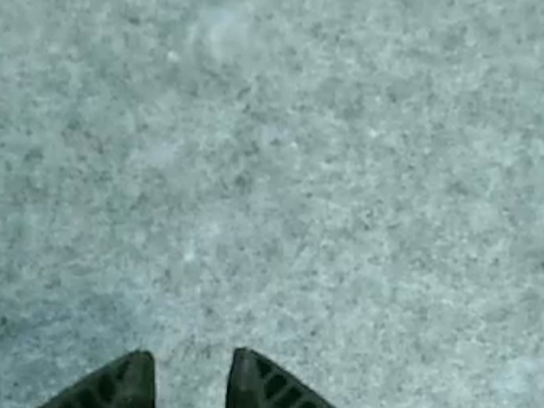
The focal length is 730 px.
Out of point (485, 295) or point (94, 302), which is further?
point (485, 295)

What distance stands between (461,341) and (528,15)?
89mm

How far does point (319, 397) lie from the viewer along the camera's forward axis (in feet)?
0.371

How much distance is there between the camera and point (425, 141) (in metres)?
0.189

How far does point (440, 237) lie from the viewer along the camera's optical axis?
186mm

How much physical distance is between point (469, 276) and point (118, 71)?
9.9 cm

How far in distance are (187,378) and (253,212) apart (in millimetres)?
40

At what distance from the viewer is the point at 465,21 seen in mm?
199

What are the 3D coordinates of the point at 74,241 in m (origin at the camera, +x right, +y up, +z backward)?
(-0.042, -0.008, -0.151)

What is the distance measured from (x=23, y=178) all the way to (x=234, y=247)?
0.160 feet

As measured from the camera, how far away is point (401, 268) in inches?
7.12

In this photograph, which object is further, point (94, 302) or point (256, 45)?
point (256, 45)

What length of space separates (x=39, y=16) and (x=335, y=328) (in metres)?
0.096

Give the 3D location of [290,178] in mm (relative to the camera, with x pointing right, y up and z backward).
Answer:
(4, 6, -173)

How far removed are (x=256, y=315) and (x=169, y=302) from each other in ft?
0.067

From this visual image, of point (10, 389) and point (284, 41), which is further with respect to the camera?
point (284, 41)

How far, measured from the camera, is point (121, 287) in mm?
154

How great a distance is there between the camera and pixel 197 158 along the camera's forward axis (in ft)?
0.539

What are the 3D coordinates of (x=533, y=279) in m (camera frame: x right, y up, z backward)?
(0.066, -0.019, -0.195)

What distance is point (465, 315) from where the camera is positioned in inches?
7.32

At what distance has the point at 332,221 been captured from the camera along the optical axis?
0.575 ft
